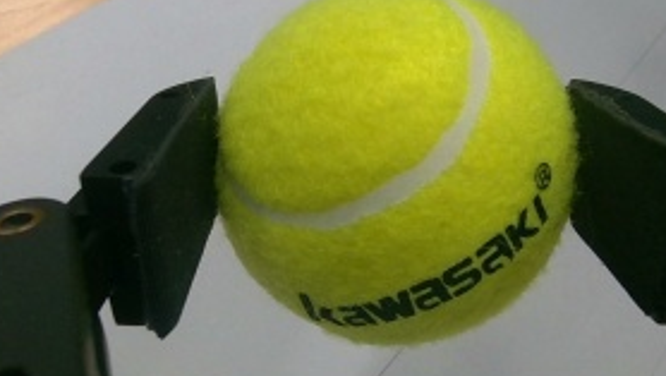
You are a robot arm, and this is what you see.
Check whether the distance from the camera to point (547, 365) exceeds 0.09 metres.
Yes.
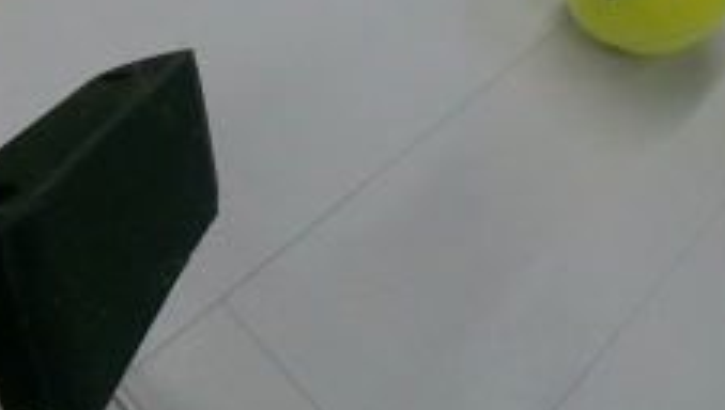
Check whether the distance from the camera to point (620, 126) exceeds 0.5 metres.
No.
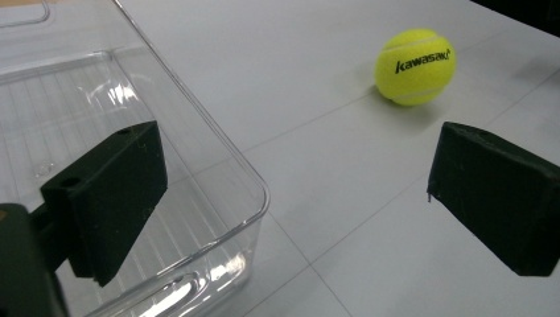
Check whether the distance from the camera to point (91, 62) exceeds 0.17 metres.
Yes.
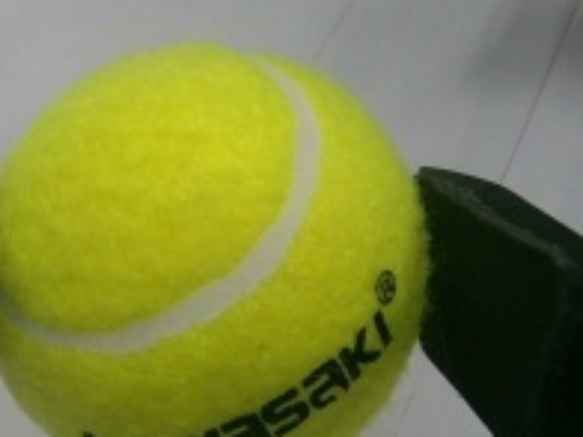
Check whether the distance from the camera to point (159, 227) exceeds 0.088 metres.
No.
